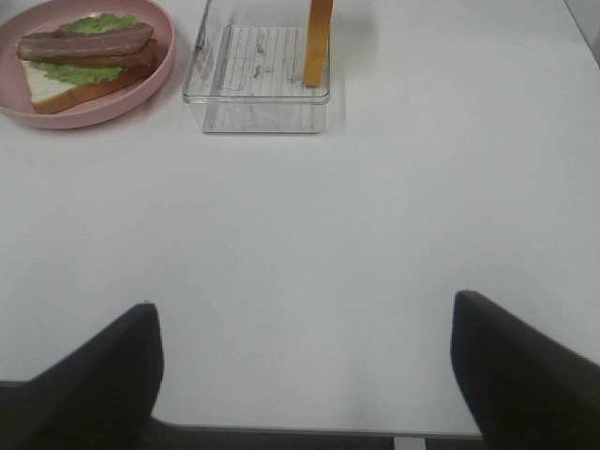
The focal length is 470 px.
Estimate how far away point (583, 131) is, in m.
0.438
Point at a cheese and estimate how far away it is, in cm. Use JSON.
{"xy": [320, 19], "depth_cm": 41.9}
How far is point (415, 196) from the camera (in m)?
0.401
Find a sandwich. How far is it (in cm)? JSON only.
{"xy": [95, 56], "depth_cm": 46.1}
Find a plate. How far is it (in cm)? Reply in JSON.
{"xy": [42, 18], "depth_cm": 53.6}
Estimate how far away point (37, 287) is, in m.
0.362
